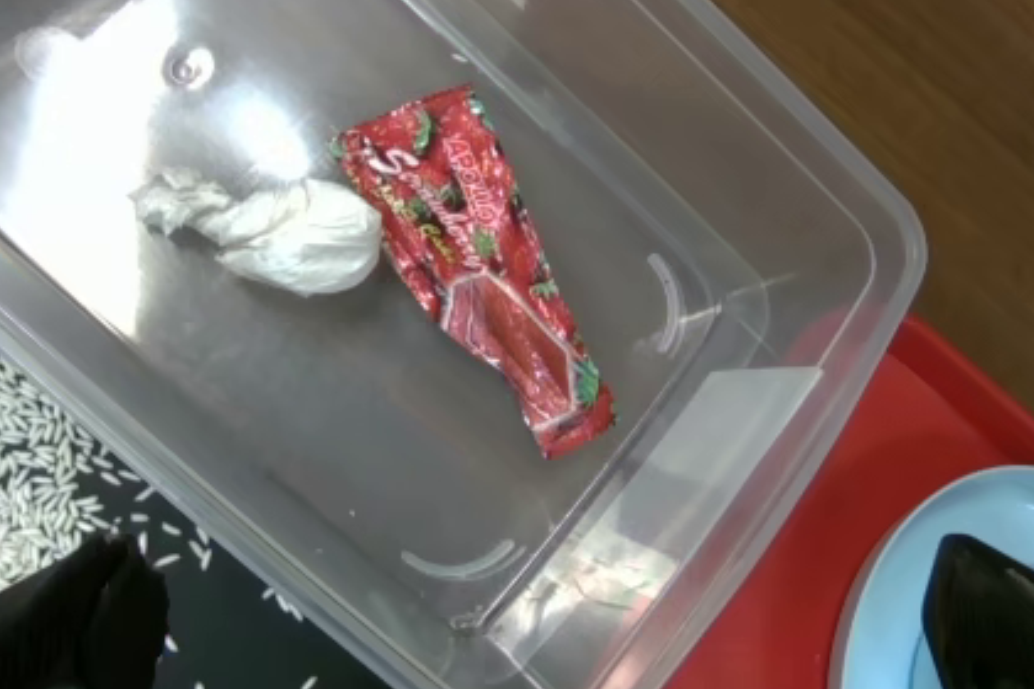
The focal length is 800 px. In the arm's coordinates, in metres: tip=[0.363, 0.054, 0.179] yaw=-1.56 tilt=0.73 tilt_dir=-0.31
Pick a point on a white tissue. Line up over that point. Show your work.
White tissue: at (294, 234)
Spot straight below the gripper: (390, 516)
Error right in the image ≈ -0.037 m
Error up in the image ≈ 0.084 m
Image right, in the arm's axes = (cos(yaw), sin(yaw)) = (cos(-1.56), sin(-1.56)) = (0.011, -1.000)
Image up, in the arm's axes = (-sin(yaw), cos(yaw)) = (1.000, 0.011)
Move = error right × image right + error up × image up = -0.037 × (0.011, -1.000) + 0.084 × (1.000, 0.011) = (0.084, 0.038) m
Target = tip + move = (0.363, 0.054) + (0.084, 0.038) = (0.447, 0.092) m
Distance to move = √(0.084² + 0.038²) = 0.092 m
Lined up before the move (within 0.02 m)? 0.092 ≥ 0.02, so no
